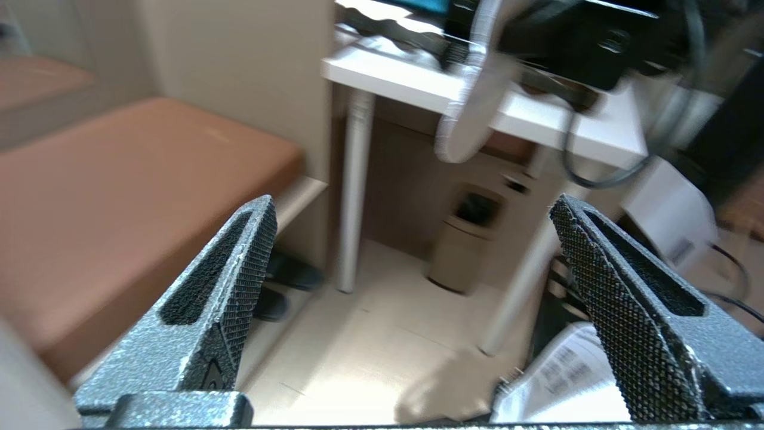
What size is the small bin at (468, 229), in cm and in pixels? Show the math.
True size ≈ 34.4 cm
Opposite edges: (446, 289), (485, 188)
Size in the image = √((485 − 446)² + (289 − 188)²) = 108 px
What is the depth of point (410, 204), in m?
1.591
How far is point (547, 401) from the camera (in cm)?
37.3
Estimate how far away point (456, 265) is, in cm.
118.4
